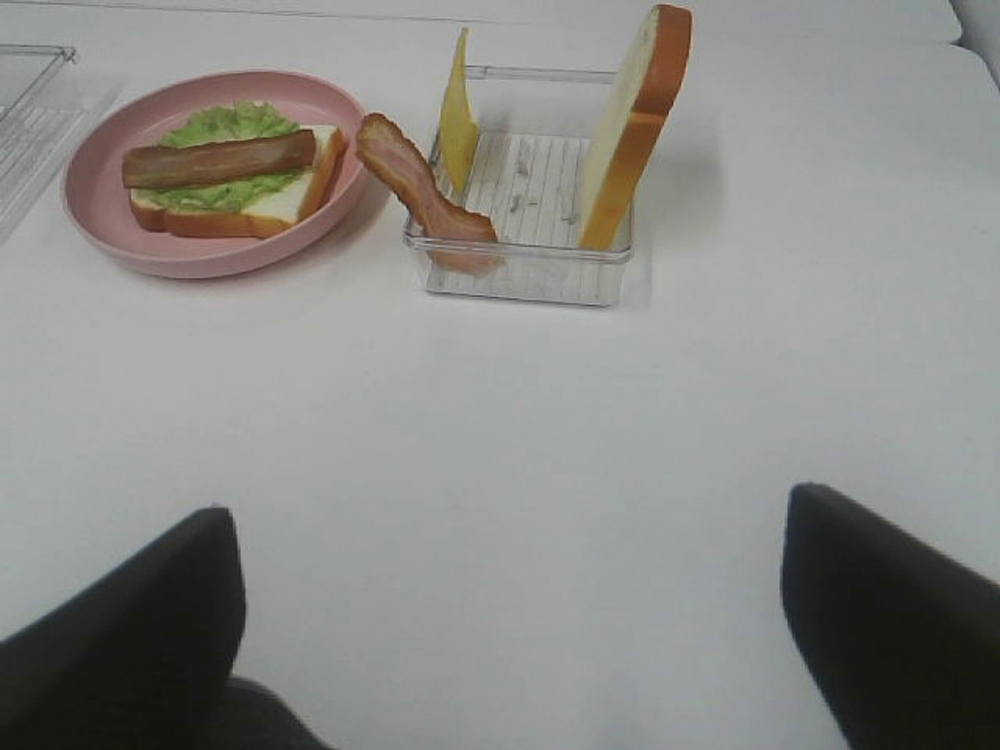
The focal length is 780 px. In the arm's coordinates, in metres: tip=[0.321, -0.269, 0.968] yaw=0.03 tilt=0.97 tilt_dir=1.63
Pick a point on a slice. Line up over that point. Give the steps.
Slice: at (650, 74)
Going straight down, the gripper lands: below the image
Offset right in the image ≈ 0.078 m
Offset up in the image ≈ 0.301 m
Image right, in the arm's axes = (cos(yaw), sin(yaw)) = (cos(0.03), sin(0.03)) = (1.000, 0.030)
Image up, in the arm's axes = (-sin(yaw), cos(yaw)) = (-0.030, 1.000)
Move = offset right × image right + offset up × image up = 0.078 × (1.000, 0.030) + 0.301 × (-0.030, 1.000) = (0.069, 0.303) m
New position = tip + move = (0.321, -0.269) + (0.069, 0.303) = (0.390, 0.034) m
Distance to move = √(0.069² + 0.303²) = 0.311 m
Lined up before the move (within 0.02 m)? 0.311 ≥ 0.02, so no
